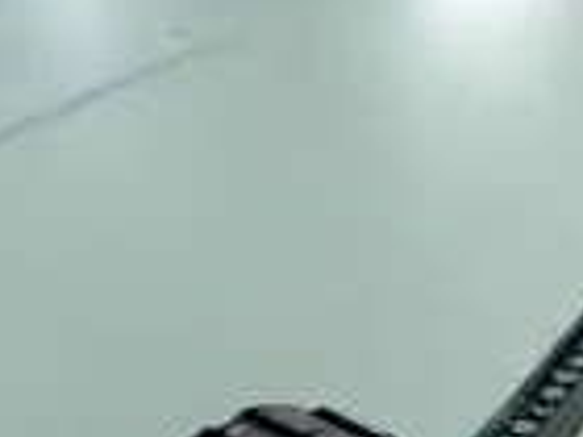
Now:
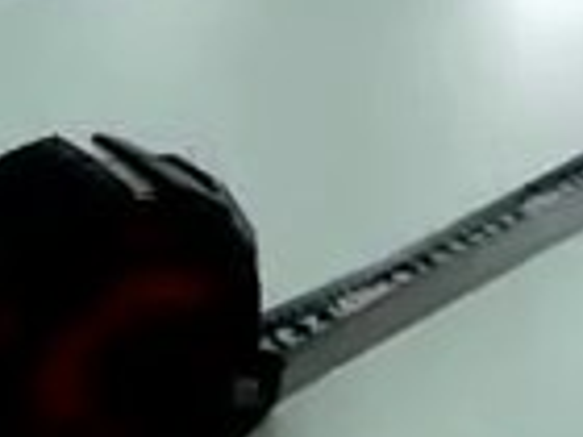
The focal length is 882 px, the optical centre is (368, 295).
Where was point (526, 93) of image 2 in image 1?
[550, 161]
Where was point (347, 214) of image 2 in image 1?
[433, 351]
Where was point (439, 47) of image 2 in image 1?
[451, 124]
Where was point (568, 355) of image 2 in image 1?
out of view
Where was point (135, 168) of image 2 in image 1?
out of view
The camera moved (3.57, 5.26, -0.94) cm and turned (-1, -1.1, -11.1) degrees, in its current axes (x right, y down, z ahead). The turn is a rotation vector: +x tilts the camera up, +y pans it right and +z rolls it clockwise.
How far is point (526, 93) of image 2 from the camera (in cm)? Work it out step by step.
In image 1: (550, 161)
Lens distortion: too large to triangulate
Depth ≈ 47.8 cm
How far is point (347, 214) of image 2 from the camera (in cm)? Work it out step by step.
In image 1: (433, 351)
Lens distortion: small
Corrected for the turn = (433, 351) rotated by (1, 1.1, 11.1) degrees = (439, 349)
Disparity in y = 349 - 214 = 135 px
Pixels from centre = 349 - 295 = 54 px
Depth = (focal length × move down - pixels from centre × move ahead) / disparity = (882 × 5.26 - 54 × (-0.94)) / 135 = (4639.32 - (-50.76)) / 135 = 4690.08 / 135 = 34.7 cm
